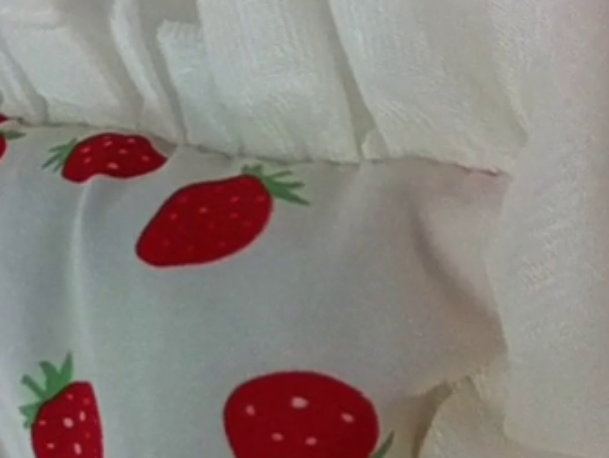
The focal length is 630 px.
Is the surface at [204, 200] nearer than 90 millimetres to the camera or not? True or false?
false

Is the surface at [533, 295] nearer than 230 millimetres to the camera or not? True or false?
true

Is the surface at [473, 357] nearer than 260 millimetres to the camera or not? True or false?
true

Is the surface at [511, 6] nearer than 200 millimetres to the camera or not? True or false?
true

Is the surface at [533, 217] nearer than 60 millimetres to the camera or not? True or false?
false

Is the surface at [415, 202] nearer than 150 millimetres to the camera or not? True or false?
true

